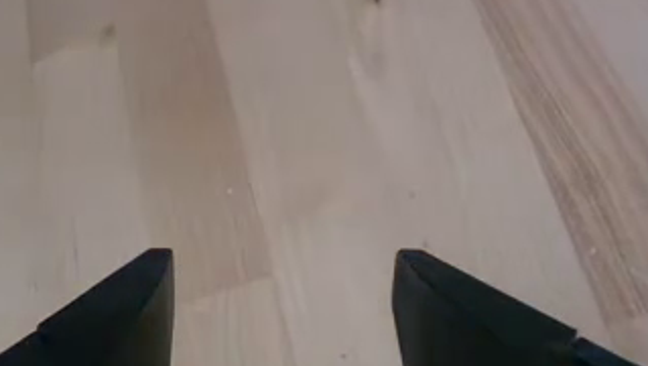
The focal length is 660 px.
Estimate depth: the surface at (492,59).
Answer: 22.7 cm.
Estimate depth: the surface at (55,104).
Answer: 28.4 cm.
Estimate depth: the surface at (470,236).
Answer: 21.7 cm.
Estimate depth: the surface at (569,88).
Answer: 21.8 cm.
Estimate depth: the surface at (646,9).
Answer: 21.6 cm.
